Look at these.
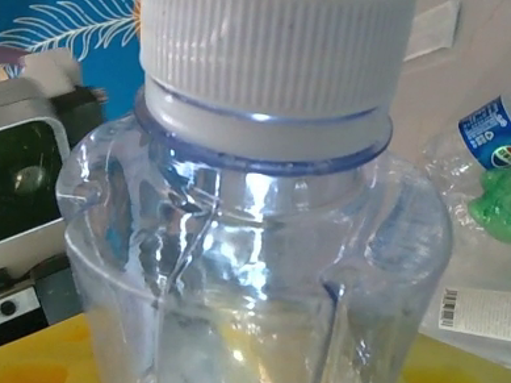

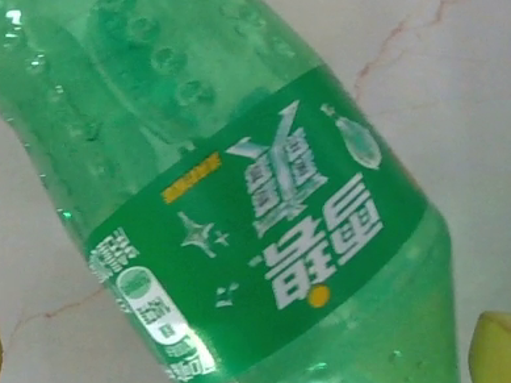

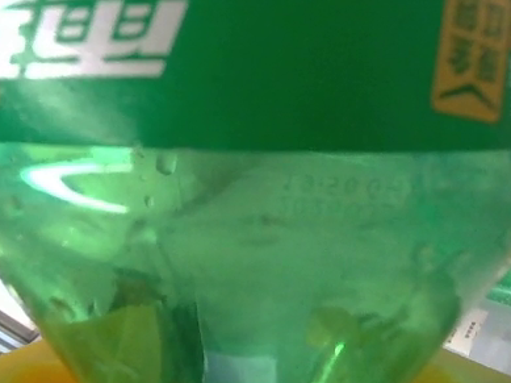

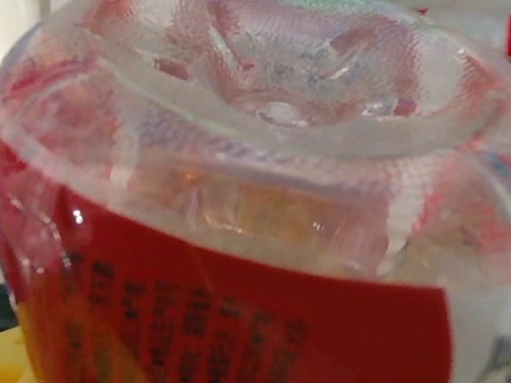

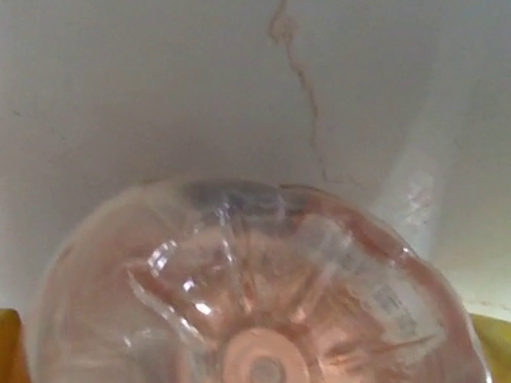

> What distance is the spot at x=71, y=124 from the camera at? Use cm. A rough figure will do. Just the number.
9
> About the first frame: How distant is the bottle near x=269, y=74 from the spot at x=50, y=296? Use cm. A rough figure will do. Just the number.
13
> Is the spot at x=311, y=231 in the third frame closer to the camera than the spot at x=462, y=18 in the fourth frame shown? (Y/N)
Y
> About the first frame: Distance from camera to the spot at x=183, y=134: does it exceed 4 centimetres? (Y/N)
Y
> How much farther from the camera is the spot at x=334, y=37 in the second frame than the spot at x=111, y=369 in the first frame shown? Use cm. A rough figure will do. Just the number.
7
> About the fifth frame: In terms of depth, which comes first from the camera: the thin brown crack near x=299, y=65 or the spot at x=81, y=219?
thin brown crack near x=299, y=65
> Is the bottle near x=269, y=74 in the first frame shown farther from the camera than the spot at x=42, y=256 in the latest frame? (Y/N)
N
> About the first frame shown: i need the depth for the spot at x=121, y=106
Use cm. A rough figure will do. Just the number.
69
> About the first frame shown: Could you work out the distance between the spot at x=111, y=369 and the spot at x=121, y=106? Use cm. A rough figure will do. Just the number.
66
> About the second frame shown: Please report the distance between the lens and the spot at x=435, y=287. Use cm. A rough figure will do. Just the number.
9
